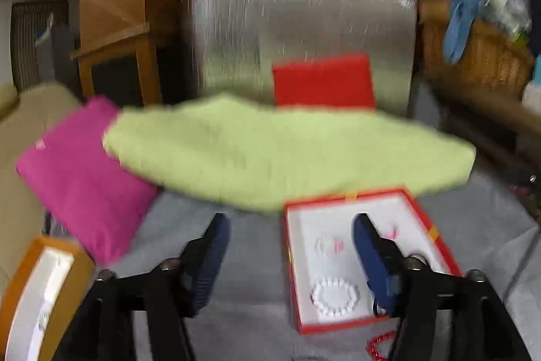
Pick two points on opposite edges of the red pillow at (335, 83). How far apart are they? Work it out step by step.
Physical size ≈ 41.4 cm
Opposite edges: (273, 89), (372, 81)
Size in pixels = √((372 - 273)² + (89 - 81)²) = 99 px
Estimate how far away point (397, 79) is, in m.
0.95
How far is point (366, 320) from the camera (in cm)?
24.6
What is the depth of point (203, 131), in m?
0.53
